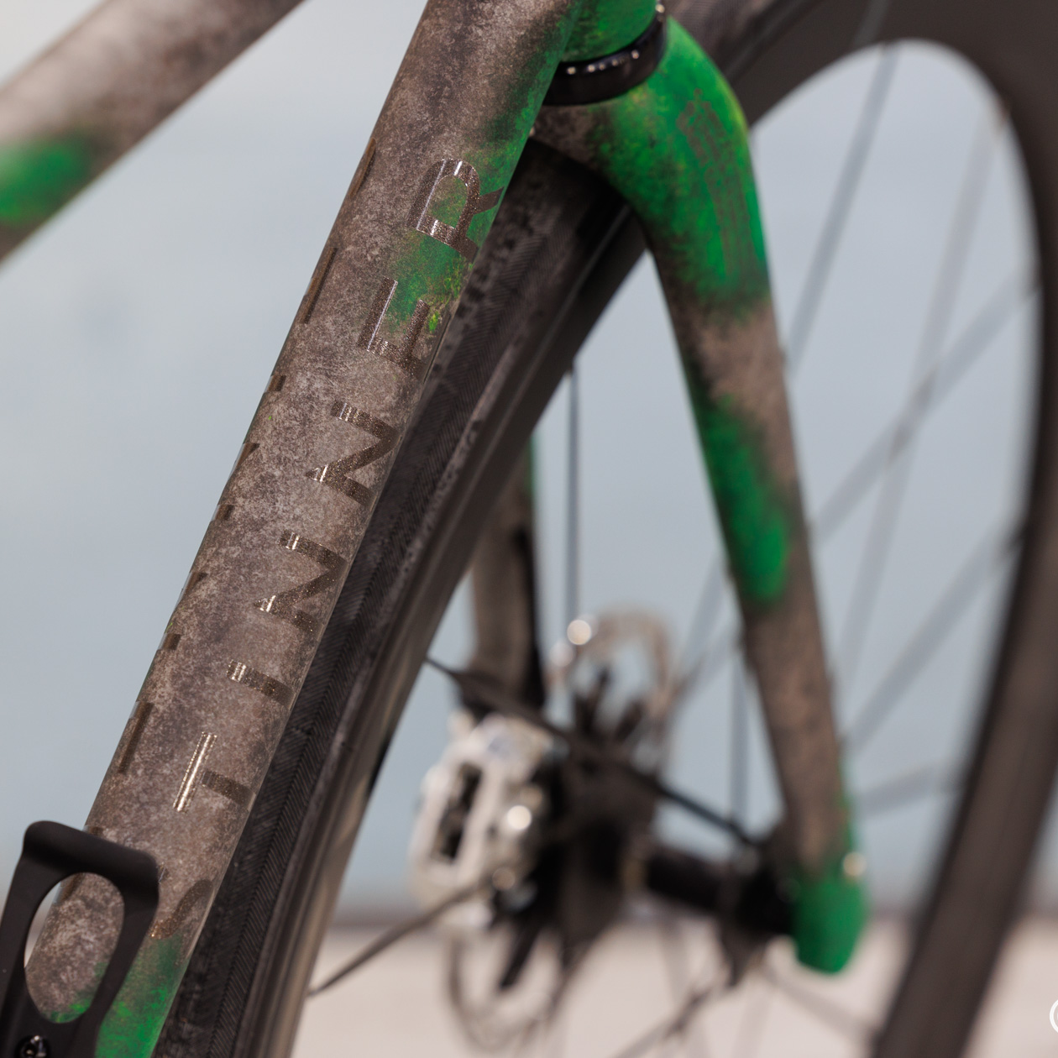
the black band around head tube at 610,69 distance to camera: 60.5 centimeters
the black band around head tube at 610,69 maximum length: 5.0 centimeters
